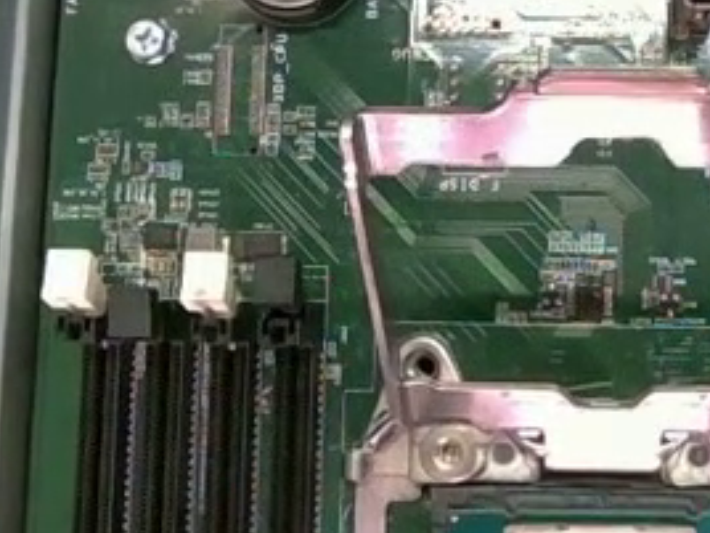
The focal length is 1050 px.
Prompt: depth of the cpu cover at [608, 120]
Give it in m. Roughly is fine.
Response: 0.11m.

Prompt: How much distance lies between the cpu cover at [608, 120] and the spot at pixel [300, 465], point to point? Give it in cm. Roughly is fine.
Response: 8cm.

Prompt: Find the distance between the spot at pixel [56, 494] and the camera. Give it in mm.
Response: 174mm.

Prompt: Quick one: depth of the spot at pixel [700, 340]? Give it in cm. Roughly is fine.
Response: 16cm.

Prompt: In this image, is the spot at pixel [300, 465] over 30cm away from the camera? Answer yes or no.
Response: No.

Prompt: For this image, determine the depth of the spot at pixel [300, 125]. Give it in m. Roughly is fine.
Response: 0.17m.

